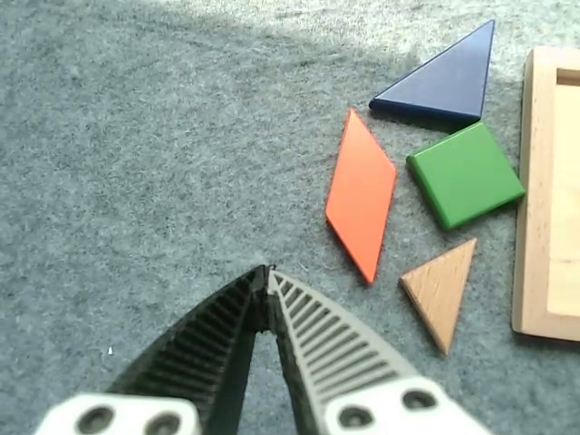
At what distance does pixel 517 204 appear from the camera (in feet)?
0.575

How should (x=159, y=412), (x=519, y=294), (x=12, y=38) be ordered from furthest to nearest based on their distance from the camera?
(x=12, y=38)
(x=519, y=294)
(x=159, y=412)

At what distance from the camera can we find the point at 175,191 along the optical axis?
0.187 metres

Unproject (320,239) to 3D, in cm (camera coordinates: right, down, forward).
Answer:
(1.3, 1.0, 17.9)

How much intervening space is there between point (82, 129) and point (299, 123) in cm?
10.3

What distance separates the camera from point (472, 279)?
172mm

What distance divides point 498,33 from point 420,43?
0.036 meters

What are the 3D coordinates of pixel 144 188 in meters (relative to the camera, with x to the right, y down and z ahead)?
(-0.067, -0.014, 0.189)

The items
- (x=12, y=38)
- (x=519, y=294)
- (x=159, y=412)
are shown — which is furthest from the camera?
(x=12, y=38)

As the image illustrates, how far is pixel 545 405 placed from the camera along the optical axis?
162mm

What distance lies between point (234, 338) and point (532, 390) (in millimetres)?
134

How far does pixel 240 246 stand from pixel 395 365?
0.349 ft

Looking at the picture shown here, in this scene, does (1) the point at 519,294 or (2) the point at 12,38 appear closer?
(1) the point at 519,294

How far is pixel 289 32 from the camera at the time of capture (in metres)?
0.195

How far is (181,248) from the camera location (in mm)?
183

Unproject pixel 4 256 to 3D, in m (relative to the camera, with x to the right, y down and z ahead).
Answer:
(-0.131, 0.018, 0.188)

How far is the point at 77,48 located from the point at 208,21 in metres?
0.067

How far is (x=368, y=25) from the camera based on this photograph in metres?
0.193

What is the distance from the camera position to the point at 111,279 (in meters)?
0.183

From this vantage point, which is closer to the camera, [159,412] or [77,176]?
[159,412]

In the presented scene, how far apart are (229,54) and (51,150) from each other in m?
0.096

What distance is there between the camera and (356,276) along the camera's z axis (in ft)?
0.575
